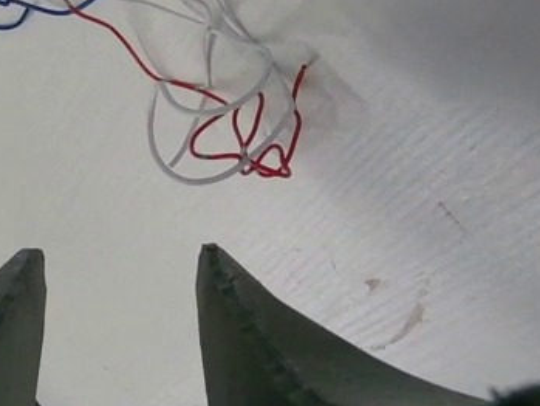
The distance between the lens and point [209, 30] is 220 millimetres.
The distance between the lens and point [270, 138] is 227 millimetres.
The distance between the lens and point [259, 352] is 88 millimetres.
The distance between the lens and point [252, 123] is 228 millimetres.
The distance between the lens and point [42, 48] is 263 millimetres.
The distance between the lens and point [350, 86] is 206 millimetres.
